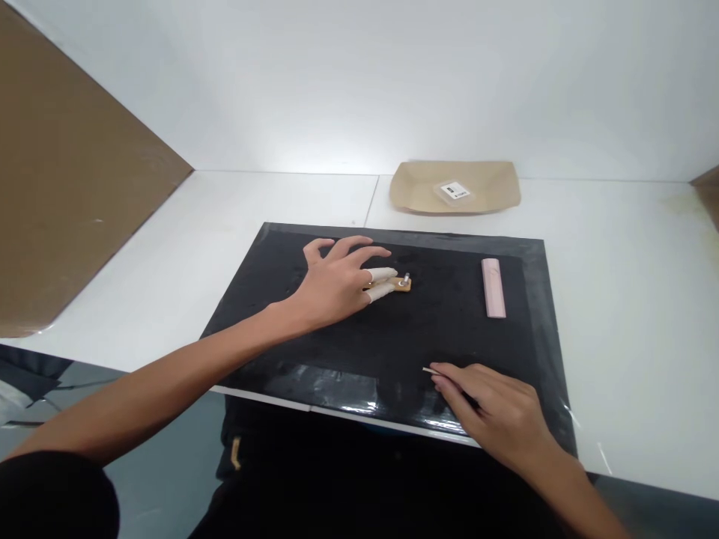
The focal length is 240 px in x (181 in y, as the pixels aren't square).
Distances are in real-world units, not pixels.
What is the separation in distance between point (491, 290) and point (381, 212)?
23.3cm

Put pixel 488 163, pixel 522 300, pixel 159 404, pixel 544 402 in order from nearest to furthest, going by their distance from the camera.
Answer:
pixel 159 404
pixel 544 402
pixel 522 300
pixel 488 163

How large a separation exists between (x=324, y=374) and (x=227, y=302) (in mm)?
195

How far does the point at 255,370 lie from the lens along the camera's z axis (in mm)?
299

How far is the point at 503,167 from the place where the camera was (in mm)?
369

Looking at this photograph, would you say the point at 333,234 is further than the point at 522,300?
Yes

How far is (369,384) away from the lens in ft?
0.913

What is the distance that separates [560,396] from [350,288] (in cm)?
26.9

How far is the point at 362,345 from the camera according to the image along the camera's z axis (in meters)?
0.297

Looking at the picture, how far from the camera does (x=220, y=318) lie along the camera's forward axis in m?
0.341

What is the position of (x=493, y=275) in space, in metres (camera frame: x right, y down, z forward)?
(0.174, 0.011, 0.307)

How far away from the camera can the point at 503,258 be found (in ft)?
1.101

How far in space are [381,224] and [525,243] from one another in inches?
8.55

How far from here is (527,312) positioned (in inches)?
11.68

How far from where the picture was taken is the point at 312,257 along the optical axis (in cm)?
25.9

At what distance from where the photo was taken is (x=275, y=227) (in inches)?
16.12

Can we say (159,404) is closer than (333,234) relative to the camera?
Yes

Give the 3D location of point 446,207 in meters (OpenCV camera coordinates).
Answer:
(0.139, -0.130, 0.377)

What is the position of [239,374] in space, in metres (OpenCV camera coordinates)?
(-0.152, 0.174, 0.299)

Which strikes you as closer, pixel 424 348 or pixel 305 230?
pixel 424 348

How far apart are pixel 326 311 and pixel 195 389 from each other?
0.480ft

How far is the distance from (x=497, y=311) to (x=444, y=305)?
0.198 feet

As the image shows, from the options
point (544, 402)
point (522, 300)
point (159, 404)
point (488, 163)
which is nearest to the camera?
point (159, 404)
